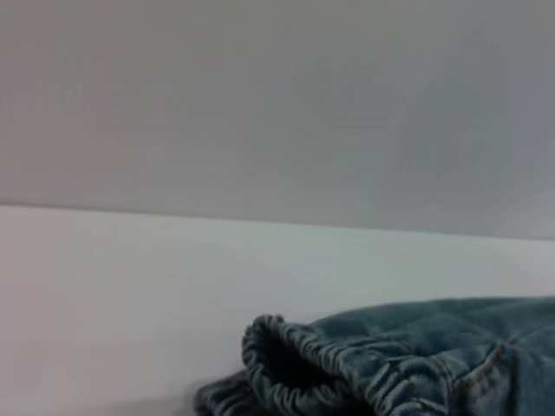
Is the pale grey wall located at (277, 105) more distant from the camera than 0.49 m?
no
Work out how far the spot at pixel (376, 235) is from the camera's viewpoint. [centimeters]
50.9 cm
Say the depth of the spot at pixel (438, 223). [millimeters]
560 mm
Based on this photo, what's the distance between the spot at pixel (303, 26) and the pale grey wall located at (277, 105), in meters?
0.059 m
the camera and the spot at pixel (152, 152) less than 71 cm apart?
yes
